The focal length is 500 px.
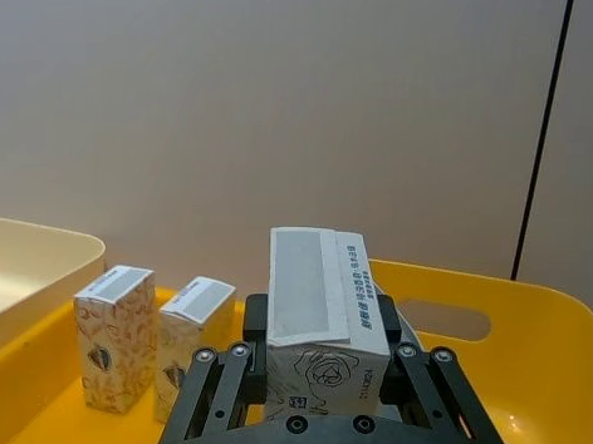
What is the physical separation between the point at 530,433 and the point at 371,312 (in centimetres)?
31.5

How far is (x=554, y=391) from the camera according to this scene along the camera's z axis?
37.4 centimetres

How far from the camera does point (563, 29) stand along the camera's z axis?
0.354 metres

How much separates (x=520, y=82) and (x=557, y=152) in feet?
0.201

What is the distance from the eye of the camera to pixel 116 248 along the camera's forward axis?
534mm

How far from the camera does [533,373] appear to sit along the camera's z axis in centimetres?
39.7

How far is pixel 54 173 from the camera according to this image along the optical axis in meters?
0.528

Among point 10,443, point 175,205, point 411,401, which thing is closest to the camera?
point 411,401

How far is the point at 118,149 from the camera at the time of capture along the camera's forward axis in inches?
19.46

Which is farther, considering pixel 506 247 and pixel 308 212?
pixel 308 212

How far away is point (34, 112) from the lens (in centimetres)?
51.2

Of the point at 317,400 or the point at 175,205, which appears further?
the point at 175,205

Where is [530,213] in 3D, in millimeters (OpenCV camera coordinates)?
(189, -7, 398)

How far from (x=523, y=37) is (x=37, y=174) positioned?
1.616 ft

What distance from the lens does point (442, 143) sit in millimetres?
401

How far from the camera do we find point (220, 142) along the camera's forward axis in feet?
1.504

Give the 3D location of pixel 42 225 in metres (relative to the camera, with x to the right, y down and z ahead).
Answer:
(-0.289, 0.004, 0.555)

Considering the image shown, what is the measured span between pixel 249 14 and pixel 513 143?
9.47 inches

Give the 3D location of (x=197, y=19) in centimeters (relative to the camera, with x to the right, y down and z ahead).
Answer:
(-8.7, -17.9, 42.9)

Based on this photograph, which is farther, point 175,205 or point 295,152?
point 175,205

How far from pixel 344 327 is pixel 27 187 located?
51.1 centimetres

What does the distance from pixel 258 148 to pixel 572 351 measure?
0.983 ft

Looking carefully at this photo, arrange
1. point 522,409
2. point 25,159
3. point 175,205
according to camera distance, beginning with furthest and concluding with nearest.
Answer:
point 25,159 → point 175,205 → point 522,409
